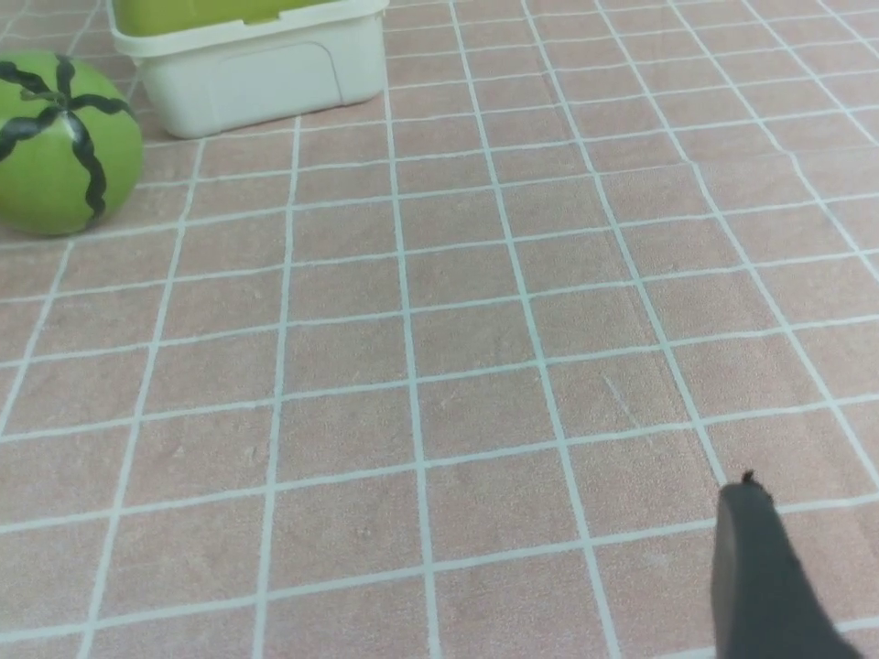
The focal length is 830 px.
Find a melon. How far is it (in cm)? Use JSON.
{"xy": [38, 142], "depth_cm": 33.4}
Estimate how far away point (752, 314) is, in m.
0.31
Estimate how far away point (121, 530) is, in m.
0.26
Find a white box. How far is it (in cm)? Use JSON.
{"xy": [255, 72], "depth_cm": 42.8}
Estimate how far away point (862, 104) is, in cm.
42.3
